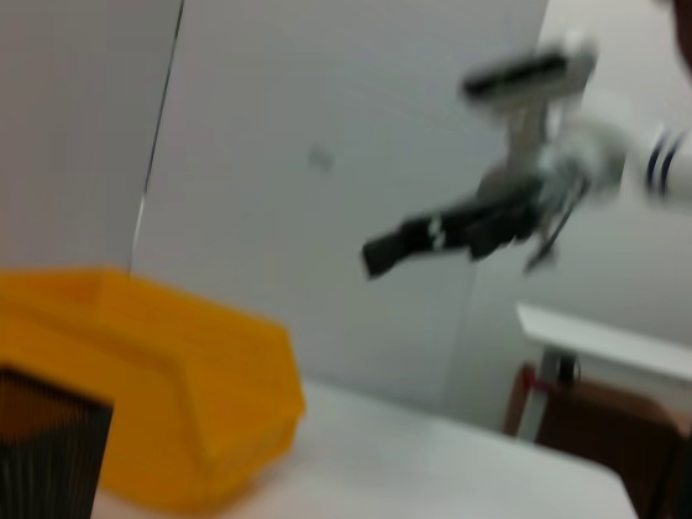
Estimate the distance between the camera and the spot at pixel (342, 115). Roughly is fine. Tell me briefly.
About 872 mm.
Estimate the distance between the camera and the spot at pixel (334, 501). Roughly is fine. Tell me briefly.
About 580 mm.
Estimate the distance between the camera and the spot at pixel (318, 166). Roughly is fine. Tell me briefly.
About 882 mm.
Estimate the distance between the camera and the spot at pixel (266, 501). Roughly is fine. Tell me briefly.
About 554 mm.
